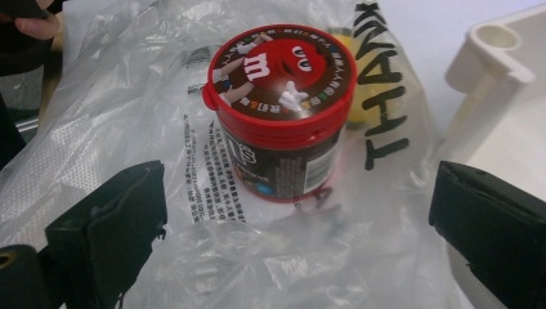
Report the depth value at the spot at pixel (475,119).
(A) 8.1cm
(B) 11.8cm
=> B
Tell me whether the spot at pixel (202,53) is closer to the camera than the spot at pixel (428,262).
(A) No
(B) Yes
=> A
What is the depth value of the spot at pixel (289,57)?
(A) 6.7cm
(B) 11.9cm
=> B
